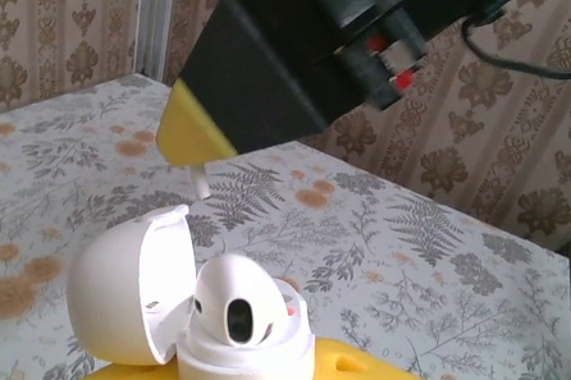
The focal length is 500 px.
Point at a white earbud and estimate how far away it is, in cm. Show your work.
Pixel: (238, 301)
Edge pixels: (201, 267), (270, 336)
Apparent size = √((270 − 201)² + (336 − 267)²) = 98 px
Real size ≈ 1.4 cm
Depth = focal length × real size / apparent size = 500 × 1.4 / 98 = 7.1 cm
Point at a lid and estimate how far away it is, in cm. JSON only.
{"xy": [131, 288], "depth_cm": 6.7}
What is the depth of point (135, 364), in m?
0.07
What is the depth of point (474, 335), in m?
0.47
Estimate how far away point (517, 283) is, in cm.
55.5
